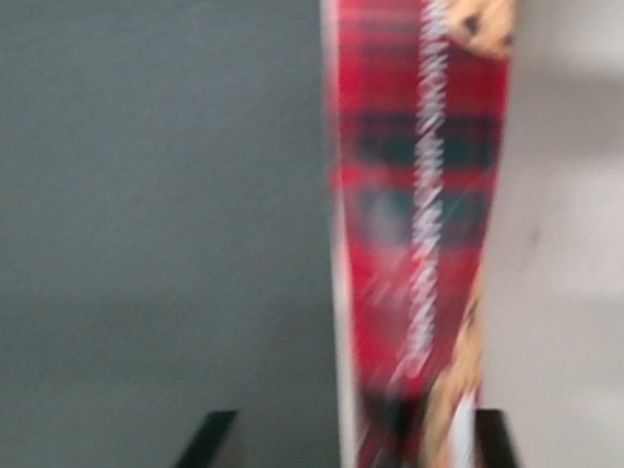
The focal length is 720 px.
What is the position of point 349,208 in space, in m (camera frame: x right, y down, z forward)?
(0.008, -0.006, 0.159)

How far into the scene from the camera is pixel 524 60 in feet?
0.64

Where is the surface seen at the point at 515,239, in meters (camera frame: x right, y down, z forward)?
(0.060, 0.002, 0.207)

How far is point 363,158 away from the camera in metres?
0.15

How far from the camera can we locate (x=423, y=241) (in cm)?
15.4

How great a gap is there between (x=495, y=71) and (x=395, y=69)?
0.83 inches

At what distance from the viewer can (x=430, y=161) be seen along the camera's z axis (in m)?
0.15

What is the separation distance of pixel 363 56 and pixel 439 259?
46 mm

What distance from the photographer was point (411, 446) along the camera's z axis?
0.17 m

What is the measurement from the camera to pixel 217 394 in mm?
236

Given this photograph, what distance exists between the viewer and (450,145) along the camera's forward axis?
0.15 m

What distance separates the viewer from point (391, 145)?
0.15m

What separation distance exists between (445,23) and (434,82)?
0.039ft

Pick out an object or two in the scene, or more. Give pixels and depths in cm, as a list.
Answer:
- box (417, 215): 15.3 cm
